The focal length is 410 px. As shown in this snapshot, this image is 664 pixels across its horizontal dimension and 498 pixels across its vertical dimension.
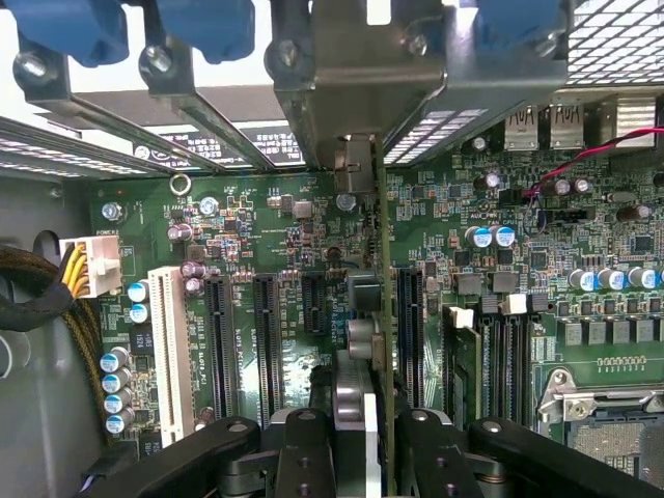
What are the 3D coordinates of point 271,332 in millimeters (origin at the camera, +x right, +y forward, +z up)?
(-26, 177, -34)

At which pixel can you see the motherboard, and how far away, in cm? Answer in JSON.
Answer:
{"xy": [260, 218], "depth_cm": 17.5}

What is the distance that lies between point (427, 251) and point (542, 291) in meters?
0.054

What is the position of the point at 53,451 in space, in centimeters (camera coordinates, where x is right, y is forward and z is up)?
(-10.7, 15.6, -7.7)

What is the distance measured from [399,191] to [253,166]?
0.062m

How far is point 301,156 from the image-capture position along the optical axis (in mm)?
144

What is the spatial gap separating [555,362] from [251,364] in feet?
0.443

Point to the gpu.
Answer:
(381, 312)

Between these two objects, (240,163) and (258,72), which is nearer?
(258,72)

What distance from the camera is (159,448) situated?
17.8cm

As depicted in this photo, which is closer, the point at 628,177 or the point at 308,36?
the point at 308,36

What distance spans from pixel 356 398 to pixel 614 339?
13.1cm

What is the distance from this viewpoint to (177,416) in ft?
0.553

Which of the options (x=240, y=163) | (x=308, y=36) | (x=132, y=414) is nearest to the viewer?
(x=308, y=36)

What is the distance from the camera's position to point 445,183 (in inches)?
6.85

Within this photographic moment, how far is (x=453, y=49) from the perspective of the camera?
0.209 feet

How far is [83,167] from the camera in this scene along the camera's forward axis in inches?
5.36

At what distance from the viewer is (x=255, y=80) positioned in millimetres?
67

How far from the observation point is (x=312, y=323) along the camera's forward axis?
0.173m
